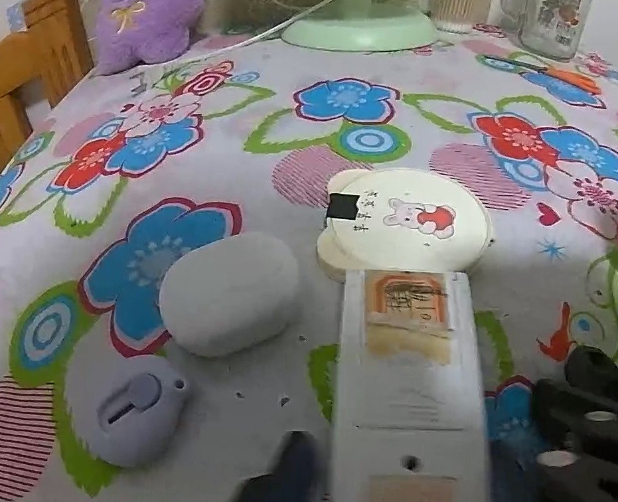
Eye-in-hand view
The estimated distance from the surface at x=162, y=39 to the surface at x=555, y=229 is 43 centimetres.
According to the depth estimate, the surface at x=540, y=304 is 15 centimetres from the camera.
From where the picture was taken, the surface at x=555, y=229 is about 18 centimetres away.
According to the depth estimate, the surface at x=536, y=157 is 23 centimetres from the camera.
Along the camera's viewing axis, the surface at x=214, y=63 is 38 centimetres out.
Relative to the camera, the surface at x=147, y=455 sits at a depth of 12 centimetres.
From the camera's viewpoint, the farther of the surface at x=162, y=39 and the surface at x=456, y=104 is the surface at x=162, y=39.
